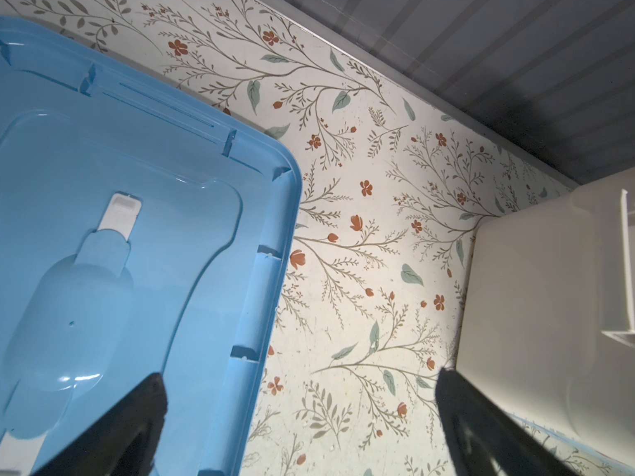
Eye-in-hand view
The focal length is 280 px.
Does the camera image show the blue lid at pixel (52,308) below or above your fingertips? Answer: Above.
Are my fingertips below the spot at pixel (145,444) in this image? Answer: No.
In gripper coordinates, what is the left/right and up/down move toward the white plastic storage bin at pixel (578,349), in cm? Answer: Right: 20.5 cm and down: 7.9 cm.
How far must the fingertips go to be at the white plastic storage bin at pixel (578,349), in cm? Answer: 23.4 cm.
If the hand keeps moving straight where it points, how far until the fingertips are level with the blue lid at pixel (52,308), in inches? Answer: 2.9 in.
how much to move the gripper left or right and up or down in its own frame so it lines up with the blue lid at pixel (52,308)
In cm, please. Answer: Left: 15.2 cm and down: 3.0 cm.
